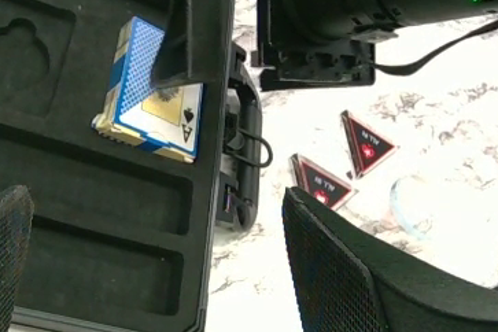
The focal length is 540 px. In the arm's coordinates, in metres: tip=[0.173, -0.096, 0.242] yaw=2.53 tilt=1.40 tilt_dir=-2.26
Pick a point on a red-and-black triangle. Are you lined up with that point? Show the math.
Red-and-black triangle: at (323, 185)
Where the gripper would land if lowered straight down: (41, 314)
Offset right in the image ~ 0.240 m
Offset up in the image ~ 0.134 m
Image right, in the arm's axes = (cos(yaw), sin(yaw)) = (cos(2.53), sin(2.53)) = (-0.819, 0.574)
Image up, in the arm's axes = (-sin(yaw), cos(yaw)) = (-0.574, -0.819)
Move = offset right * image right + offset up * image up = 0.240 * (-0.819, 0.574) + 0.134 * (-0.574, -0.819) = (-0.273, 0.028) m
Goal = tip + move = (0.173, -0.096) + (-0.273, 0.028) = (-0.100, -0.068) m
Length of the move = sqrt((-0.273)**2 + 0.028**2) = 0.274 m
Lined up (within 0.02 m)? 0.274 >= 0.02, so no
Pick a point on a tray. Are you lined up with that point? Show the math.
Tray: at (8, 96)
Where the gripper would land if lowered straight down: (41, 314)
Offset right in the image ~ -0.037 m
Offset up in the image ~ 0.136 m
Image right, in the arm's axes = (cos(yaw), sin(yaw)) = (cos(2.53), sin(2.53)) = (-0.819, 0.574)
Image up, in the arm's axes = (-sin(yaw), cos(yaw)) = (-0.574, -0.819)
Move = offset right * image right + offset up * image up = -0.037 * (-0.819, 0.574) + 0.136 * (-0.574, -0.819) = (-0.048, -0.133) m
Goal = tip + move = (0.173, -0.096) + (-0.048, -0.133) = (0.125, -0.229) m
Length of the move = sqrt((-0.048)**2 + (-0.133)**2) = 0.141 m
Lined up (within 0.02 m)? 0.141 >= 0.02, so no
